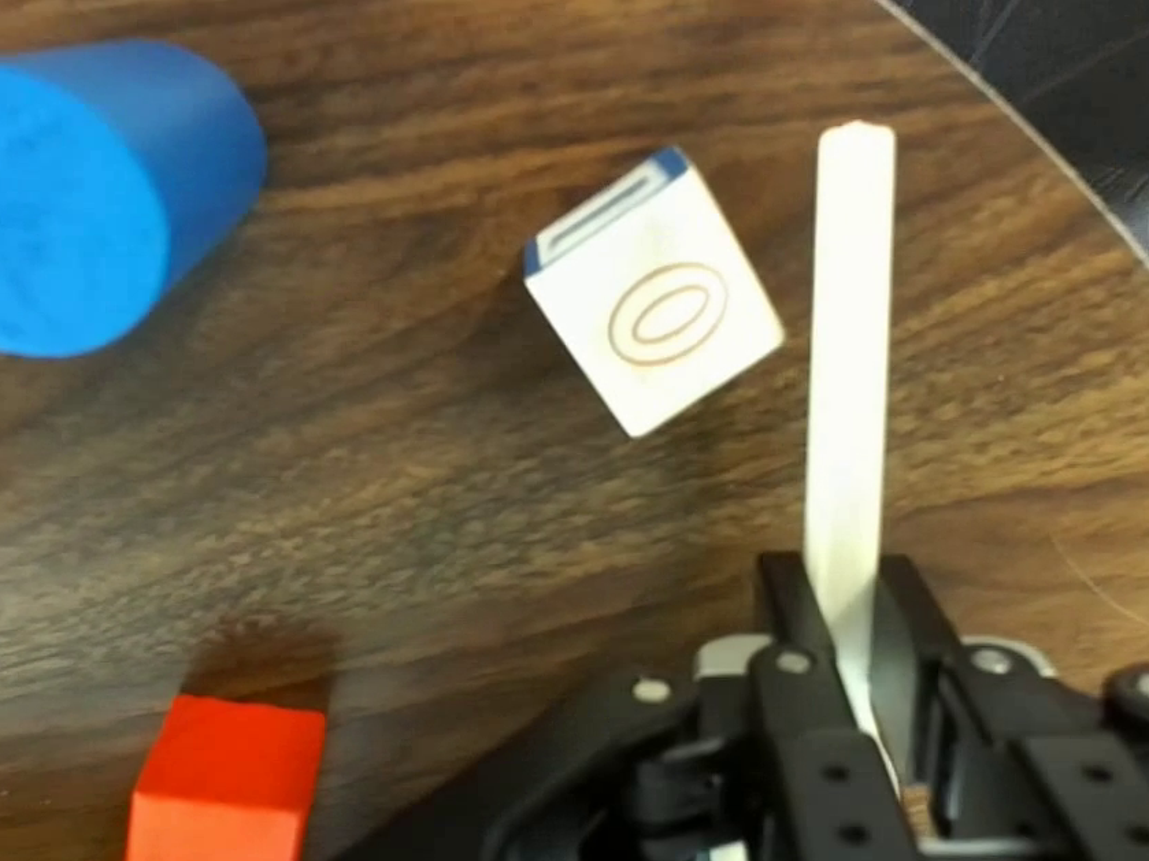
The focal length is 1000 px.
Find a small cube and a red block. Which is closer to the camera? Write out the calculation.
Small cube: pixel (662, 303), depth ≈ 15.1 cm
Red block: pixel (222, 845), depth ≈ 18.0 cm
Depths: 15.1 < 18.0
Closer to the camera: small cube
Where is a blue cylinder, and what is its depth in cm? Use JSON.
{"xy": [23, 199], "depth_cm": 10.3}
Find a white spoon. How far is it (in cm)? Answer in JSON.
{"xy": [848, 336], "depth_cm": 15.2}
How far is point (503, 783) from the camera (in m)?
0.102
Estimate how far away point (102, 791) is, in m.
0.207
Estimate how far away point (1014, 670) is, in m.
0.127
